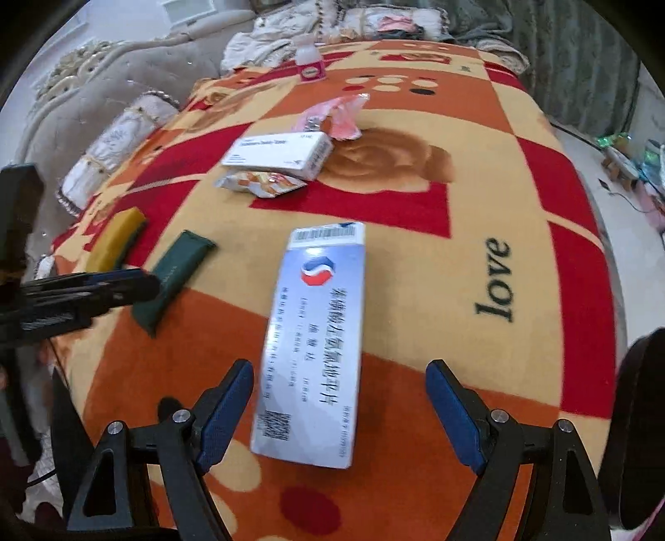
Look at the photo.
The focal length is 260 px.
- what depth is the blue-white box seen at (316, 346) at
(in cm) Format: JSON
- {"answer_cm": 11.2}
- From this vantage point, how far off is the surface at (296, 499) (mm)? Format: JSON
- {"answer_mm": 97}
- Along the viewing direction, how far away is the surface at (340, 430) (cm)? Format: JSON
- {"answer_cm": 9.5}
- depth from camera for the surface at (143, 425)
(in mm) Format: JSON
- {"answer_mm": 128}
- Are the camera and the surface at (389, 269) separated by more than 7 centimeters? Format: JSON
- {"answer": true}
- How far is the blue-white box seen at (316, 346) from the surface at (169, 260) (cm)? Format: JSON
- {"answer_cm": 15.3}
